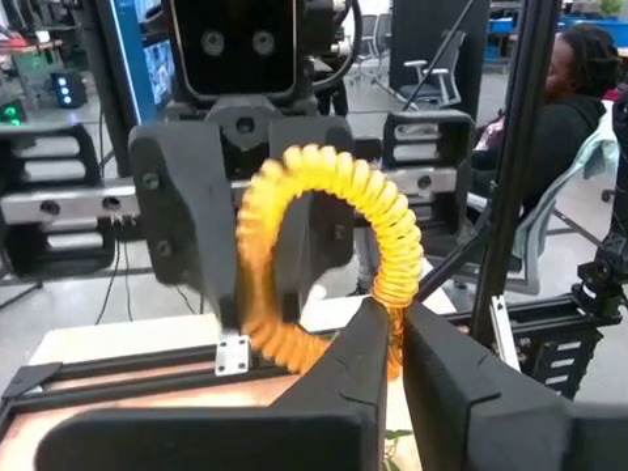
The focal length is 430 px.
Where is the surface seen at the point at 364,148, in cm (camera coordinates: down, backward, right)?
(-3.6, -17.5, 2.1)

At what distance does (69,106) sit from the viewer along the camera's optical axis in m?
5.490

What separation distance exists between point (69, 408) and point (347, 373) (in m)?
0.727

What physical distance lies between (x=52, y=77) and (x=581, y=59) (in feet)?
19.099

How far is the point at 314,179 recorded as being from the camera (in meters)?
0.102

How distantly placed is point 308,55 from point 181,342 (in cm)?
67.6

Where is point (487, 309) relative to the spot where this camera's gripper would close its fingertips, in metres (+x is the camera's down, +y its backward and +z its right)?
(0.103, -0.576, 0.271)

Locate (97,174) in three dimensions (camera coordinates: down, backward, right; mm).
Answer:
(-23, -167, -82)

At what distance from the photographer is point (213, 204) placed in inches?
4.97

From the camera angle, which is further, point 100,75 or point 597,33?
point 597,33

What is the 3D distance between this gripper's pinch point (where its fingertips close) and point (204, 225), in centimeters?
5.5

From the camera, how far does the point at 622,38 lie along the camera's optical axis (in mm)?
4330

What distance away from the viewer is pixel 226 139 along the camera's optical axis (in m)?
0.163

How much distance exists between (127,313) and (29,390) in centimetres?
166.2

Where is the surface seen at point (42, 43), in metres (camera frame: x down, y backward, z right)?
(-2.255, -5.230, -3.180)

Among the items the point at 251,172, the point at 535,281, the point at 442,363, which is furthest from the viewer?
the point at 535,281

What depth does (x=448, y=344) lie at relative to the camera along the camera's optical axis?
75 millimetres

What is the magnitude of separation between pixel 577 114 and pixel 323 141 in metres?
1.454

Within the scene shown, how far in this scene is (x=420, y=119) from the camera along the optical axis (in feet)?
0.549

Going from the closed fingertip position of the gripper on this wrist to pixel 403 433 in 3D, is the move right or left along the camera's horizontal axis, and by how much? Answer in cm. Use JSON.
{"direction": "right", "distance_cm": 9.9}

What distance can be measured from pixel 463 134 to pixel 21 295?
2779 millimetres

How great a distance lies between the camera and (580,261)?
2672mm

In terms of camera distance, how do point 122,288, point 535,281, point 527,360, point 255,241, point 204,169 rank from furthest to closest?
point 122,288 → point 535,281 → point 527,360 → point 204,169 → point 255,241

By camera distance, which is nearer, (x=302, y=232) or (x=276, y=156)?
(x=302, y=232)

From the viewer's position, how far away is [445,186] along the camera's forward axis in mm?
175

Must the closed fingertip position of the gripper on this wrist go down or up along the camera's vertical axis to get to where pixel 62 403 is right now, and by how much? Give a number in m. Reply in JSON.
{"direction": "down", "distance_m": 0.230}

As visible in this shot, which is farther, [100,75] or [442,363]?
[100,75]
